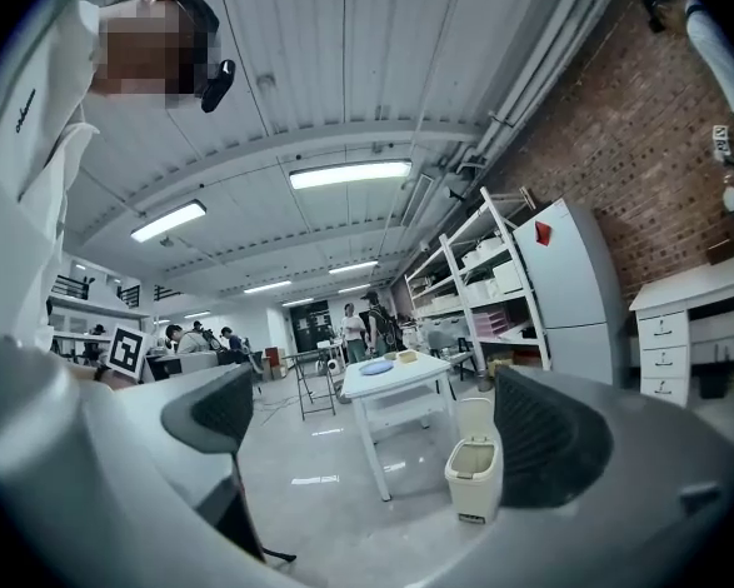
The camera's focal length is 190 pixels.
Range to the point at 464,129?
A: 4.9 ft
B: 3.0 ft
A
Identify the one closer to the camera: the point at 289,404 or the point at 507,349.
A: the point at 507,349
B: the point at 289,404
A
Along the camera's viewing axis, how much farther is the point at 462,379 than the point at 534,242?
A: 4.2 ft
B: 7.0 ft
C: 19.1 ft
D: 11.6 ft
A
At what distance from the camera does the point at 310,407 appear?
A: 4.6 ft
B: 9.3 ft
B
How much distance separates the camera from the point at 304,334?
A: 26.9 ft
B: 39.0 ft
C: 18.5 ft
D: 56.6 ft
C
